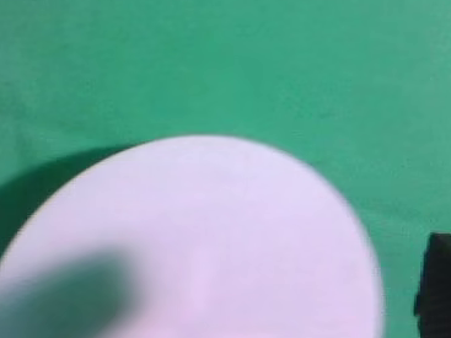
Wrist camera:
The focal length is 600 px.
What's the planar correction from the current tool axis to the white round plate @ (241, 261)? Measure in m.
0.012 metres right / 0.039 metres down.
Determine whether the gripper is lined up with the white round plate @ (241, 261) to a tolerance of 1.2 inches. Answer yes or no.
No.
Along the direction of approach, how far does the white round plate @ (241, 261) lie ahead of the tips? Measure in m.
Roughly 0.062 metres.
